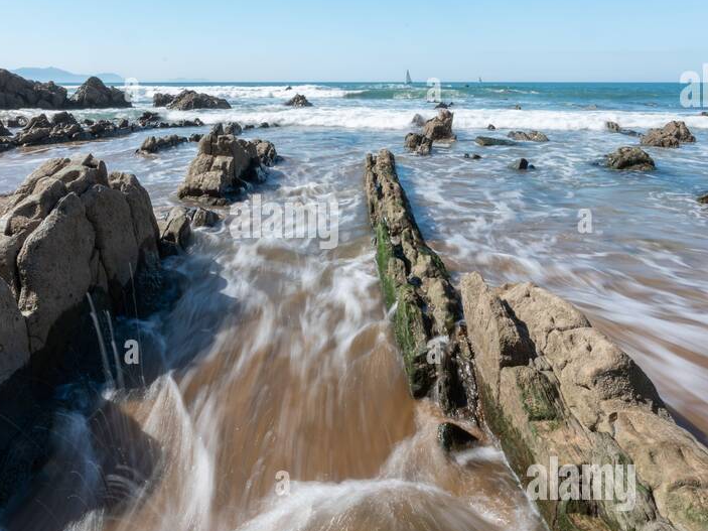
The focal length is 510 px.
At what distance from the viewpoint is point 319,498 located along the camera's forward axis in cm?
507

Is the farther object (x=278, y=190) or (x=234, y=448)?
(x=278, y=190)

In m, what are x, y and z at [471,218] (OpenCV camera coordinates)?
(3.22, -1.35, 15.11)

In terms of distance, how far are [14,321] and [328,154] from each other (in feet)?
72.6

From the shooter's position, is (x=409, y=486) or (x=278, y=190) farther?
(x=278, y=190)

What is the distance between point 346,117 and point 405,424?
138 ft

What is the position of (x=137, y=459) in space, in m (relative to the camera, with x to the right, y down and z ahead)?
(-2.45, 2.18, 5.39)

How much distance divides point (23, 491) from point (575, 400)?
5.52 metres

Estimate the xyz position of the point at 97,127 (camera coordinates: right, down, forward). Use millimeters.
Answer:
(-17012, -9114, 31386)

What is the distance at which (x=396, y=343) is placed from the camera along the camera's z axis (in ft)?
25.2

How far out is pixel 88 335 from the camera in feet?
21.7

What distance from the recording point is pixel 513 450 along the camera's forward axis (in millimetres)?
5473

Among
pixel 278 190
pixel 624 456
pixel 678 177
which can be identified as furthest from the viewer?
pixel 678 177

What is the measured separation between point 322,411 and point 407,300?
212 cm

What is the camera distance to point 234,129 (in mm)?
31769

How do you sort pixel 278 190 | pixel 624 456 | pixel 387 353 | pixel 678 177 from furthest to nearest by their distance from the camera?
pixel 678 177 → pixel 278 190 → pixel 387 353 → pixel 624 456

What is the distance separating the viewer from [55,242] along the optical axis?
6.19m

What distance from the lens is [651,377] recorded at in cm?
728

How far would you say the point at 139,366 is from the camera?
271 inches

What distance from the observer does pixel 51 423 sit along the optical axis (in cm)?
544

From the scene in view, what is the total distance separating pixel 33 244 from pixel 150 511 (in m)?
3.54

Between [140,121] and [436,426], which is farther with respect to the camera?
[140,121]

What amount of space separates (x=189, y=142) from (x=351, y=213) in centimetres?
1696
